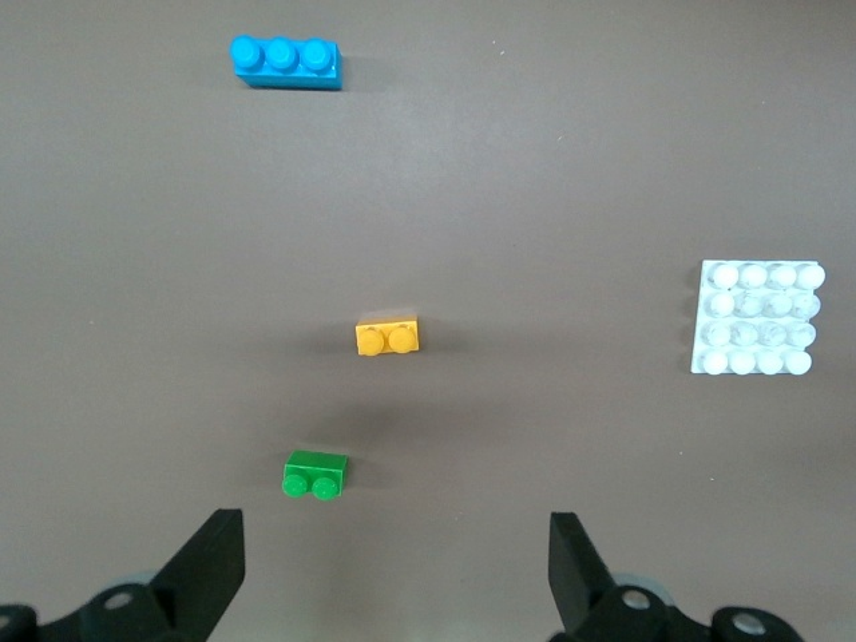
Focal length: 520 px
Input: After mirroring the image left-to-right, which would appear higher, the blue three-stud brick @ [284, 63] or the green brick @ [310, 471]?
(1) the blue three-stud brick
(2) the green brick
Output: (1) the blue three-stud brick
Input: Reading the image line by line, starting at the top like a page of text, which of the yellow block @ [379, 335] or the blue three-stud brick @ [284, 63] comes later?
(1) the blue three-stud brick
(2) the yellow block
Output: (2) the yellow block
